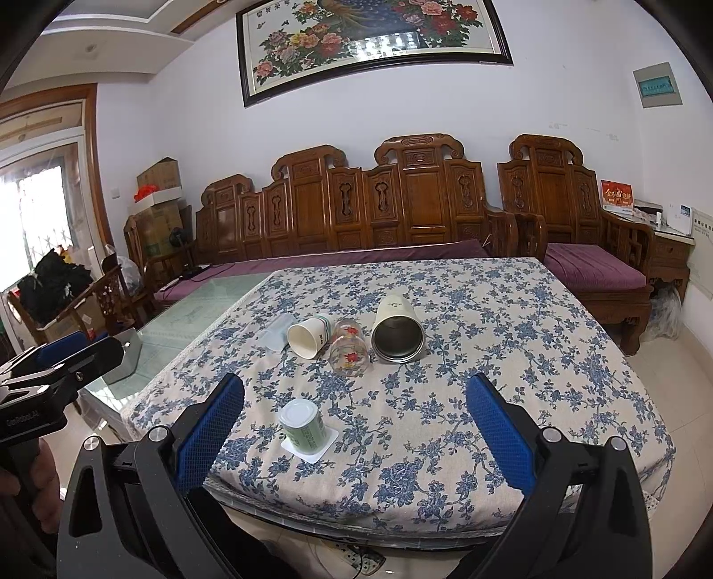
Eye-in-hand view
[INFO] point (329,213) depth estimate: 164.5 centimetres
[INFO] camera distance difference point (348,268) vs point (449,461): 68.5 centimetres
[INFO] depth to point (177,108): 163.9 centimetres
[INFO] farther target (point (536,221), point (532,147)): point (532,147)
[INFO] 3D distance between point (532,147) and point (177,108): 283.5 centimetres
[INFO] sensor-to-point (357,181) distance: 155.4 centimetres
